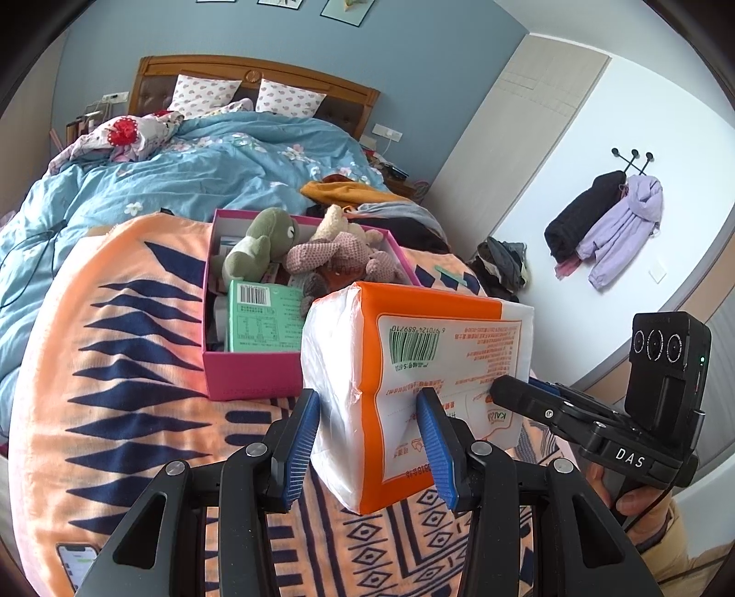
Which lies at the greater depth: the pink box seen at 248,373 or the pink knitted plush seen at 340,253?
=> pink knitted plush
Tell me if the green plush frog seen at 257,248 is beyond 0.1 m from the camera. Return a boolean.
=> True
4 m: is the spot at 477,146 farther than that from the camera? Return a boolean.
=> False
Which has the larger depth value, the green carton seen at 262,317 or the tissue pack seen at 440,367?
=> green carton
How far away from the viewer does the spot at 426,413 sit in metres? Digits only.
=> 0.099
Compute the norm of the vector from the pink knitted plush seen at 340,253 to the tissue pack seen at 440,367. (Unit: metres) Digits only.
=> 0.269
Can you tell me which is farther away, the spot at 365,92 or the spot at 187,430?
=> spot at 365,92
